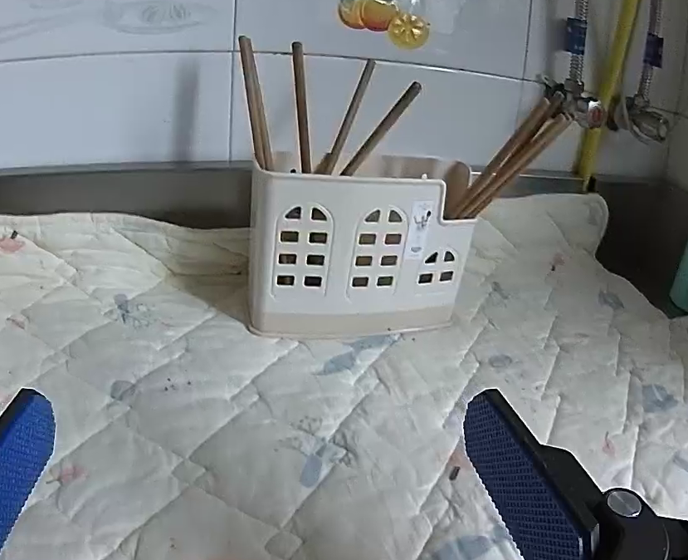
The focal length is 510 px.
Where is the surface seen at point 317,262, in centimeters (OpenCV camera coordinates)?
(-2.1, -1.4, 40.6)

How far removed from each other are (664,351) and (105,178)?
0.588 meters

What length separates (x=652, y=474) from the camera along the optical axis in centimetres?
31.6

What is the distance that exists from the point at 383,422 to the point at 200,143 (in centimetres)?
30.8

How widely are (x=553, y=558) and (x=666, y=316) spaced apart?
1.914 feet

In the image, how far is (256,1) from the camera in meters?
0.417

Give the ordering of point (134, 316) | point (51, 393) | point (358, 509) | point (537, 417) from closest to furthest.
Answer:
point (358, 509) < point (51, 393) < point (537, 417) < point (134, 316)

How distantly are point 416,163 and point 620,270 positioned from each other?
40.3cm

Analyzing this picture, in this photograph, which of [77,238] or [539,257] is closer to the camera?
[77,238]

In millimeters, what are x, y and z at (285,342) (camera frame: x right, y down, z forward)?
(-48, 52, 424)

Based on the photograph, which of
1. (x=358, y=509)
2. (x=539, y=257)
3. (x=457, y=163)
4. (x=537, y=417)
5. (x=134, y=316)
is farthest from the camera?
(x=539, y=257)

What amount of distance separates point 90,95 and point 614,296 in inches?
24.31

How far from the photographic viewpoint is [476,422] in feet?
0.373

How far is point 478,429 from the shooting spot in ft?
0.370

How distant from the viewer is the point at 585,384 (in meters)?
0.413

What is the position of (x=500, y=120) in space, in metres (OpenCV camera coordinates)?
(0.187, -0.180, 0.557)

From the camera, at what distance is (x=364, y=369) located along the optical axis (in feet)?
1.335

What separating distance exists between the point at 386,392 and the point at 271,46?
32.5 cm

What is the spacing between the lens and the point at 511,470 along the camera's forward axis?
9.6 cm

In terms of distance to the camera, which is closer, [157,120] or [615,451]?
[615,451]

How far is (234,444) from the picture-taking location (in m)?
0.315

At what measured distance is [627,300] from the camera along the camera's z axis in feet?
1.843
